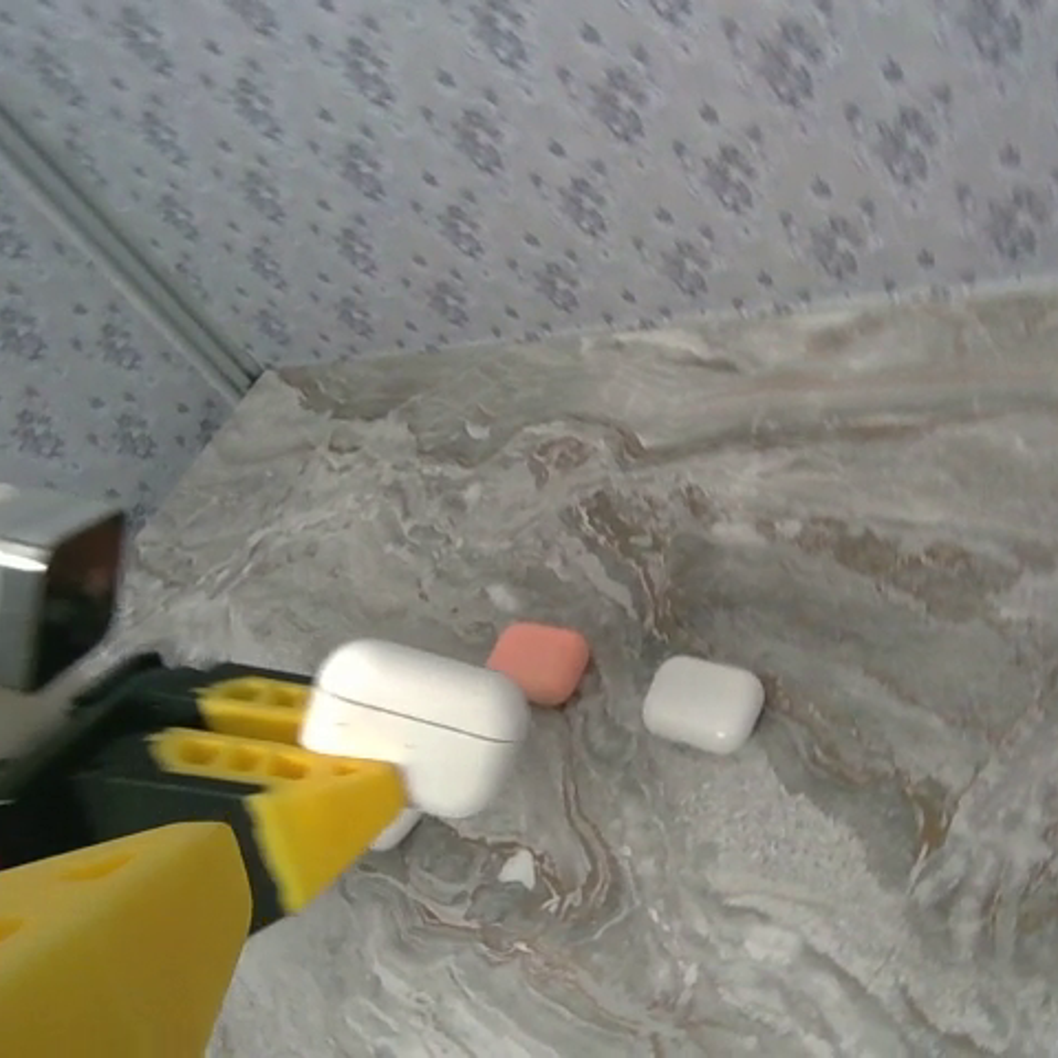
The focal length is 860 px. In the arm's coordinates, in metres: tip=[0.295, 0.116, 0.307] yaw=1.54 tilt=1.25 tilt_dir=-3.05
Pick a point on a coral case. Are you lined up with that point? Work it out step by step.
Coral case: at (538, 662)
Where the gripper would land, going straight down: below the image
Gap right in the image ≈ -0.171 m
Gap up in the image ≈ 0.240 m
Image right, in the arm's axes = (cos(yaw), sin(yaw)) = (cos(1.54), sin(1.54)) = (0.031, 1.000)
Image up, in the arm's axes = (-sin(yaw), cos(yaw)) = (-1.000, 0.031)
Move = gap right · image right + gap up · image up = -0.171 · (0.031, 1.000) + 0.240 · (-1.000, 0.031) = (-0.245, -0.164) m
Target = tip + move = (0.295, 0.116) + (-0.245, -0.164) = (0.050, -0.048) m
Length of the move = √((-0.245)² + (-0.164)²) = 0.295 m
Lined up (within 0.02 m)? 0.295 ≥ 0.02, so no
